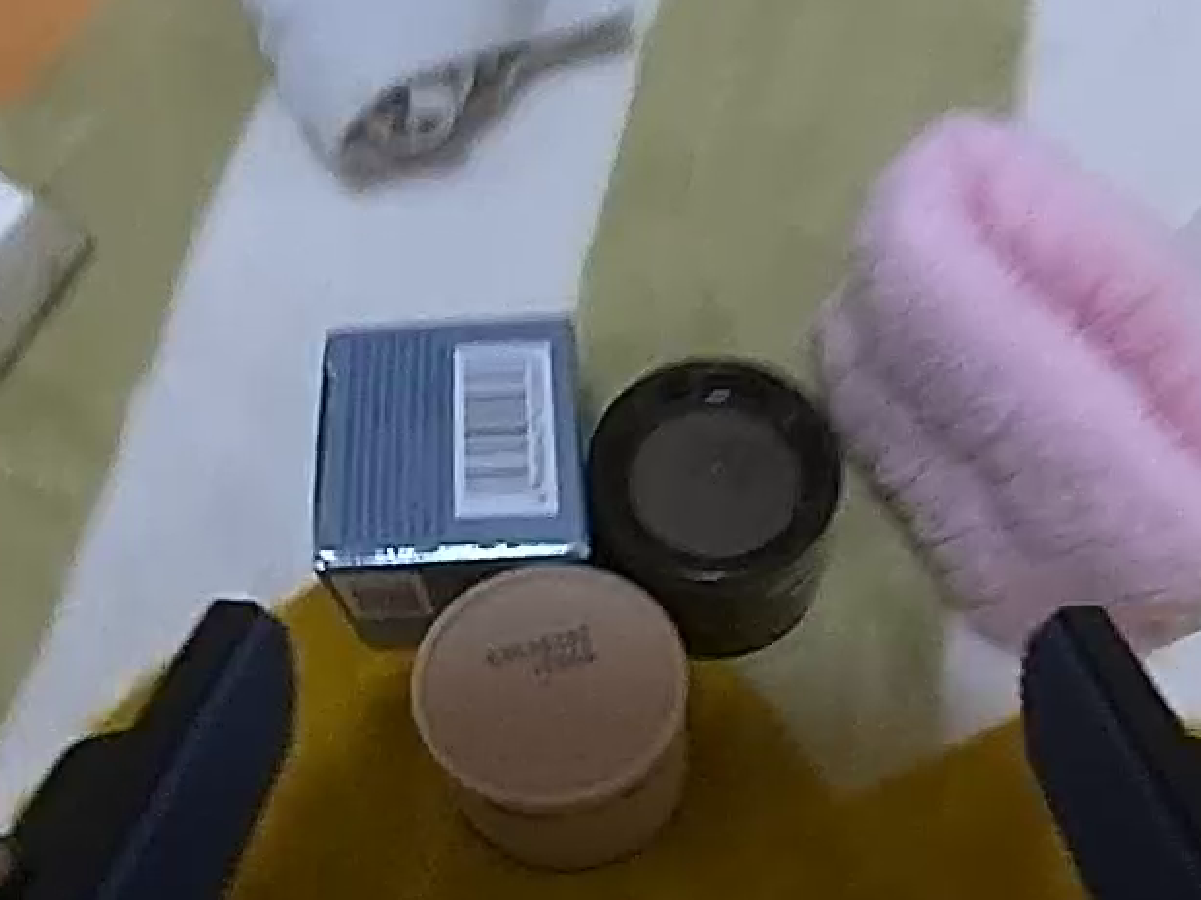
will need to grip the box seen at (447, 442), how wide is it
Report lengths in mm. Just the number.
36
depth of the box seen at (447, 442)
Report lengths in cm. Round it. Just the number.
16
